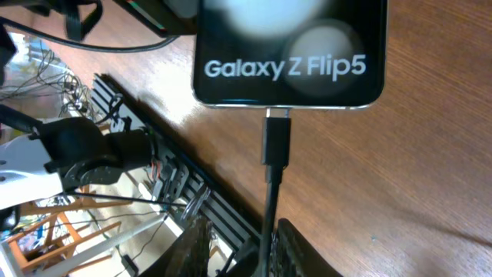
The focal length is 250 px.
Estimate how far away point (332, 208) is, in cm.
29.0
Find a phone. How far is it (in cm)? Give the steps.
Location: (290, 53)
Edges: (195, 54), (385, 54)
Span in the image = 385 - 195 = 190 px
Real span ≈ 6.9 cm
Depth = focal length · real span / span in the image = 250 · 6.9 / 190 = 9.1 cm
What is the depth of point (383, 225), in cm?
26.3
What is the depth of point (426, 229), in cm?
24.2
